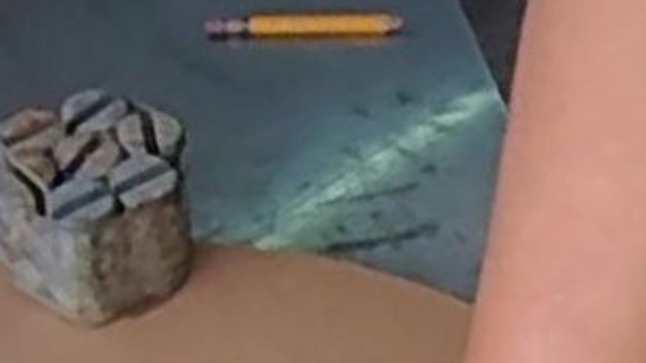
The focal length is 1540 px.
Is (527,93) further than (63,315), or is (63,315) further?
(63,315)

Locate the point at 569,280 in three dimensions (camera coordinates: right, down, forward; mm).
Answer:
(57, 23, 364)

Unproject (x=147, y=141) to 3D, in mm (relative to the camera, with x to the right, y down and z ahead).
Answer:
(-64, -15, 563)

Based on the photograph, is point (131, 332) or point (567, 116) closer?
point (567, 116)

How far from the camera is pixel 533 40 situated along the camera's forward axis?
384 mm

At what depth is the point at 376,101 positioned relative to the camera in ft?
2.182

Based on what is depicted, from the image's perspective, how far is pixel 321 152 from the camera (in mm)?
640

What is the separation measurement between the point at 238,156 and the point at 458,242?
10.0 centimetres

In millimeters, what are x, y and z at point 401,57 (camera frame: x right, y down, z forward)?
(35, -55, 679)

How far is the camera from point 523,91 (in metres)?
0.389

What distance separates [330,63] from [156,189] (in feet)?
0.515

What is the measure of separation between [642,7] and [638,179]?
0.039 m

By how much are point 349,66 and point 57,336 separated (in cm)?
19.0

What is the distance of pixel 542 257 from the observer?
0.368 metres

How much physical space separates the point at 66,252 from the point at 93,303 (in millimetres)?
25

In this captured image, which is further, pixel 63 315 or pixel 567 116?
pixel 63 315

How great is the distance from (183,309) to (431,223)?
4.23 inches

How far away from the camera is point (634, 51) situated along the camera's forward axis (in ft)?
1.156

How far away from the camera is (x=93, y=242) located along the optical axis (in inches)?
21.10

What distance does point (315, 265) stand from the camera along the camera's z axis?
59.3 cm

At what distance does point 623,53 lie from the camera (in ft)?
1.165
